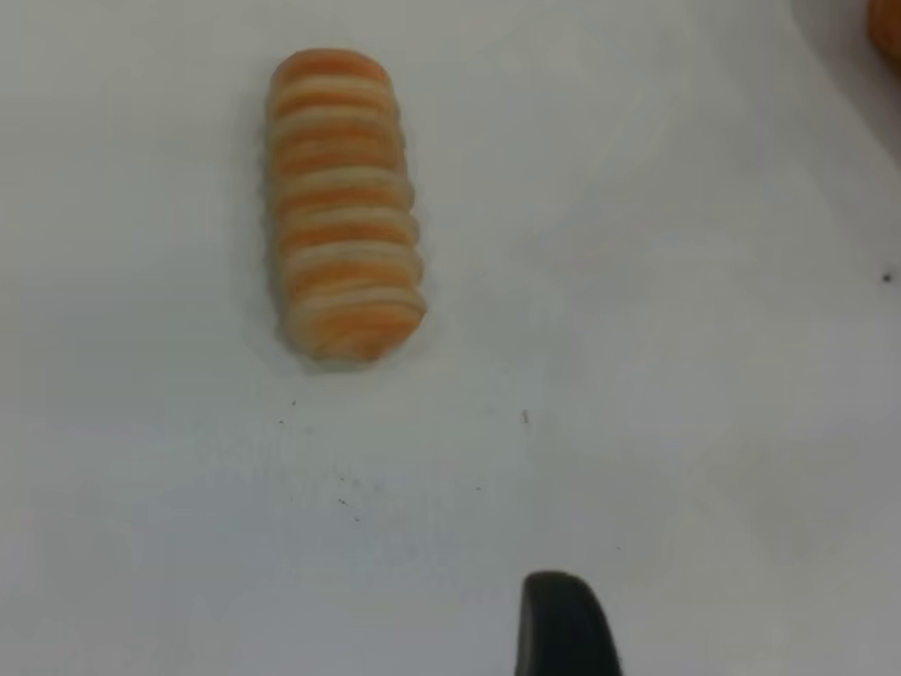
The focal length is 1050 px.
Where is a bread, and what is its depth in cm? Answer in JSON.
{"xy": [348, 267], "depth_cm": 43.6}
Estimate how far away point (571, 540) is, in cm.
45.1
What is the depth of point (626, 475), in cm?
46.7
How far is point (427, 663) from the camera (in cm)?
42.1
